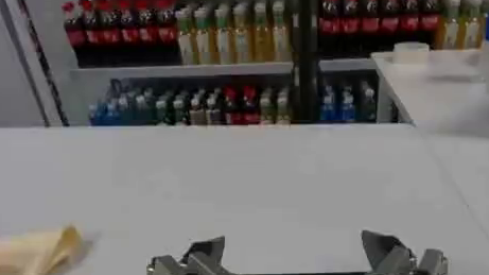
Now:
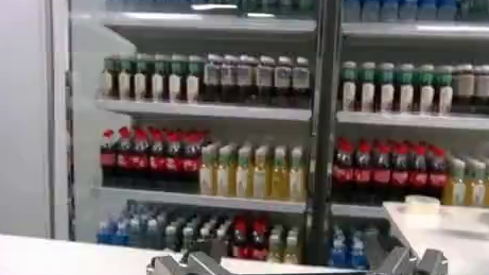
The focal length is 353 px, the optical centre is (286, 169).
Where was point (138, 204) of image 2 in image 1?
[122, 82]
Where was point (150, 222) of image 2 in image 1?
[138, 99]
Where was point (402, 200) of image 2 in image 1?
[391, 49]
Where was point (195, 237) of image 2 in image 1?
[186, 108]
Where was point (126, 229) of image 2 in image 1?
[116, 109]
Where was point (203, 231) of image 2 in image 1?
[193, 102]
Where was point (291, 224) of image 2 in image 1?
[280, 85]
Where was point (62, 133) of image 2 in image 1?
[17, 12]
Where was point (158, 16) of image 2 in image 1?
out of view
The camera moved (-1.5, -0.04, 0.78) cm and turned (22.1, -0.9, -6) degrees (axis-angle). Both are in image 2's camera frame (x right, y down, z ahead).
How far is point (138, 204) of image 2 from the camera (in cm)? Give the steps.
In image 1: (122, 82)
Lens distortion: small
Corrected for the turn = (122, 82) rotated by (-22.1, 0.9, 6) degrees = (136, 204)
Shift in x = 136 - 138 = -2 px, too small to triangulate
Depth by eye ≈ 170.9 cm
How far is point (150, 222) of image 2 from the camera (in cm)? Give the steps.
In image 1: (138, 99)
Lens distortion: small
Corrected for the turn = (138, 99) rotated by (-22.1, 0.9, 6) degrees = (147, 222)
Shift in x = 147 - 150 = -3 px, too small to triangulate
Depth by eye ≈ 144.4 cm
